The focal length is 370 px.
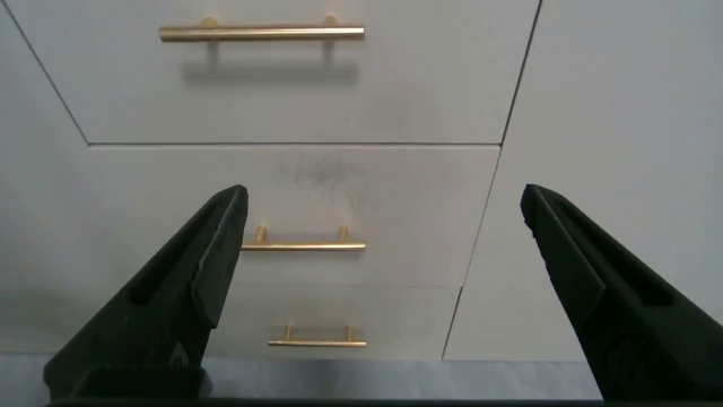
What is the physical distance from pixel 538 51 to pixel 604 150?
0.137m

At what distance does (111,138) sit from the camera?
33.9 cm

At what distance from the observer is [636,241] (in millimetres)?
455

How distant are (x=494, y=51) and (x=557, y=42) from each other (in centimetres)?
4.8

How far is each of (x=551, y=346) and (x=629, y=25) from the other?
583 mm

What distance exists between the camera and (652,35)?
0.277m

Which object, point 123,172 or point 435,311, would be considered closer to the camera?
point 123,172

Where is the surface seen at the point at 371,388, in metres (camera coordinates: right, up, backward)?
(0.023, -0.354, -0.704)

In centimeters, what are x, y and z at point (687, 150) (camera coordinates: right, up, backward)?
(31.9, 5.1, -35.6)

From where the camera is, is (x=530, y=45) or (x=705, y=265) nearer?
(x=530, y=45)

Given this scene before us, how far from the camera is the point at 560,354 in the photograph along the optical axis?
0.703m

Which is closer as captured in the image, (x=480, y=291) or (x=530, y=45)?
(x=530, y=45)

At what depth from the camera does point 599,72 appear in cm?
30.0

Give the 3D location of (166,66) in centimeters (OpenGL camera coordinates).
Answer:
(-15.3, 10.9, -29.2)

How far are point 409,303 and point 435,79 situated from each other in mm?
350

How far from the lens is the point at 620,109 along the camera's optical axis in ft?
1.062

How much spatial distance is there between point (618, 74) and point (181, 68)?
0.355 meters

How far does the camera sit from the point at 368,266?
47.8 centimetres

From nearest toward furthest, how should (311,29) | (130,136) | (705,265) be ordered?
1. (311,29)
2. (130,136)
3. (705,265)

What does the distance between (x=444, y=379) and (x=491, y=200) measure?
45.8 cm

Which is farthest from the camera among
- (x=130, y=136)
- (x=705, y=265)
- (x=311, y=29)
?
(x=705, y=265)

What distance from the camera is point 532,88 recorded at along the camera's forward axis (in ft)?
1.018

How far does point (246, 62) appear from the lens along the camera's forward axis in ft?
0.955
